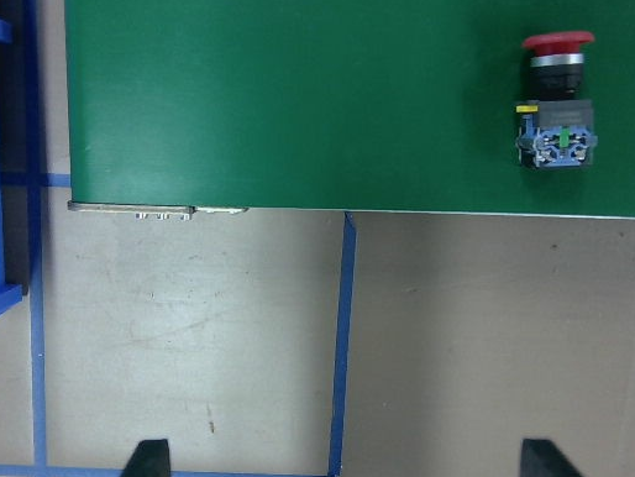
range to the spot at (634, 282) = 18.0 in
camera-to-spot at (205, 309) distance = 17.6 in
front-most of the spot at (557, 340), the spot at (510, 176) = the spot at (510, 176)
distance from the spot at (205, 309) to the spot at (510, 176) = 9.6 in
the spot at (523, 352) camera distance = 18.3 in
